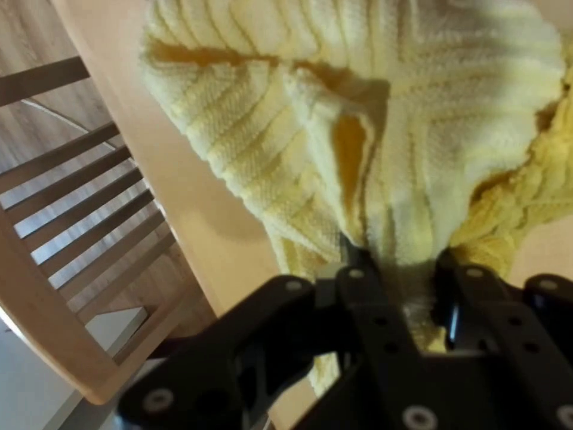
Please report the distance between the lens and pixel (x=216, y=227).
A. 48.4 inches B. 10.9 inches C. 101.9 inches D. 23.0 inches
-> D
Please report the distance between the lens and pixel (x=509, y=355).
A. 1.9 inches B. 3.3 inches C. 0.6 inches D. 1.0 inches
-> B
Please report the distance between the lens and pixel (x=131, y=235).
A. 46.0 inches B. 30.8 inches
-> B
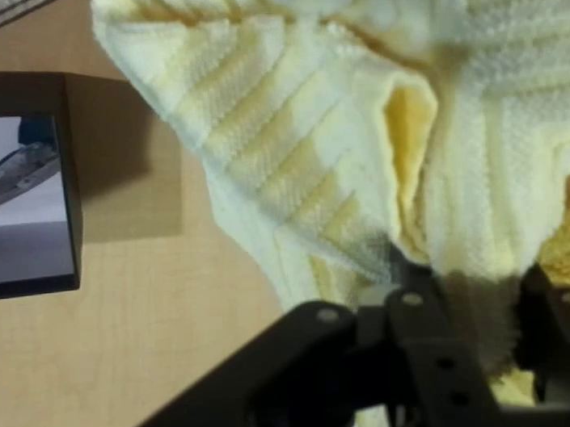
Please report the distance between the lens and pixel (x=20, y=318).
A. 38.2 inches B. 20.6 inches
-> B
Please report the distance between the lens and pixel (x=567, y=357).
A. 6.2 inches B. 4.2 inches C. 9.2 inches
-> B
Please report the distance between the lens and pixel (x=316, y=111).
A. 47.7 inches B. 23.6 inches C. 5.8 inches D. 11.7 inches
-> C
